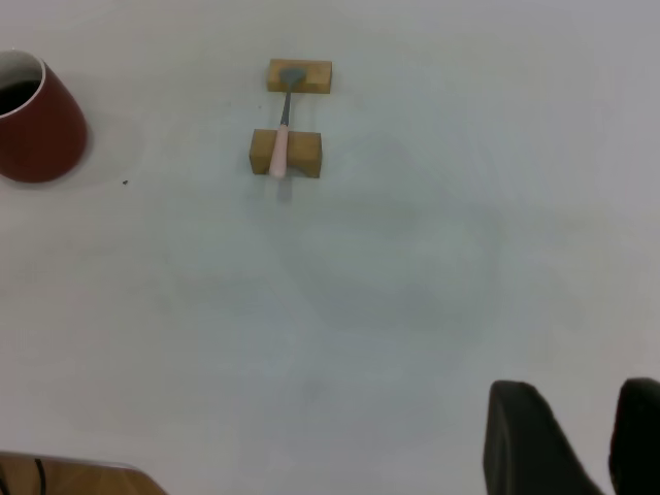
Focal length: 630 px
Input: What depth does the camera see the point at x=359, y=178 at (centimeters)?
Output: 56.3 centimetres
Input: What distance is the point at x=59, y=389 from the camera at (centimeters)?
Output: 47.2 centimetres
Input: Please estimate how far the point at x=482, y=371 lies from the point at x=59, y=389. Use centimeters.
Output: 31.7 centimetres
Input: I'm trying to figure out if the point at x=539, y=250 or the point at x=262, y=456 is closer to the camera. Which?
Output: the point at x=262, y=456
Input: Say the depth of the point at x=482, y=371. Use centimeters.
Output: 47.5 centimetres
Input: what is distance of the point at x=658, y=264 to the camera
Use centimeters.
Output: 51.8 centimetres
Input: How far away from the viewer does the point at x=190, y=338 sit (centimeters)?
Output: 49.1 centimetres
Input: how far is it the point at x=190, y=338 to the point at x=539, y=250
Use centimeters.
Output: 29.5 centimetres
